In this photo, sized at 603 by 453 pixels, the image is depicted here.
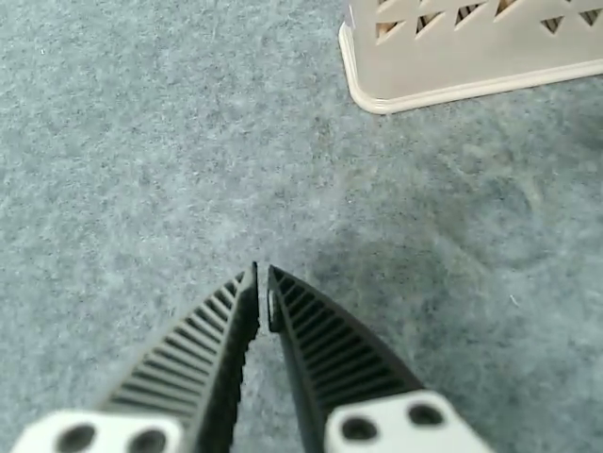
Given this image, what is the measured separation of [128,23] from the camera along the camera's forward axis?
10.57 inches

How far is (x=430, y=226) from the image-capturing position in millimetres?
182

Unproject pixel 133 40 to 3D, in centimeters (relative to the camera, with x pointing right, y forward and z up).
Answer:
(-10.2, 26.1, 11.4)

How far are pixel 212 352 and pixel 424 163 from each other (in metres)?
0.137

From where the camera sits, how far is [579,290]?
162mm

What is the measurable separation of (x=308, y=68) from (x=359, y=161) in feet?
0.214

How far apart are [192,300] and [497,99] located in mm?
168

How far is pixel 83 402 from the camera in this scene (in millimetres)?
178

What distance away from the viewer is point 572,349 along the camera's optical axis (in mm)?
154

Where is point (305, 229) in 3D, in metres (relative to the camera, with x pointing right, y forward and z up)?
(0.002, 0.192, -0.001)

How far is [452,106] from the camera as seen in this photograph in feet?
0.665

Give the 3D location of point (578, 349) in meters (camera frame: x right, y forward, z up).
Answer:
(0.100, 0.154, -0.044)

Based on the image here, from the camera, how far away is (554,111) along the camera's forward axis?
0.193 meters

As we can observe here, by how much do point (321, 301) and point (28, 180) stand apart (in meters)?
0.197

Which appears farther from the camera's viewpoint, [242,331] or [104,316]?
[104,316]

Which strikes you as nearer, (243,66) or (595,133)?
(595,133)

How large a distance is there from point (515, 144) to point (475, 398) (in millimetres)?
109

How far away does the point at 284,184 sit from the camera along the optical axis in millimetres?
203

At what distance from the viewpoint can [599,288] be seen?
0.526 feet

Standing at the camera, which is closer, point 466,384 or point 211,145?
point 466,384

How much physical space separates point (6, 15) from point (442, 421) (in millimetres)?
371

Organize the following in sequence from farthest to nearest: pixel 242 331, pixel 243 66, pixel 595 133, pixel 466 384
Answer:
pixel 243 66, pixel 595 133, pixel 466 384, pixel 242 331

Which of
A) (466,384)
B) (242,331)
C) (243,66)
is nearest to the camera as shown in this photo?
(242,331)
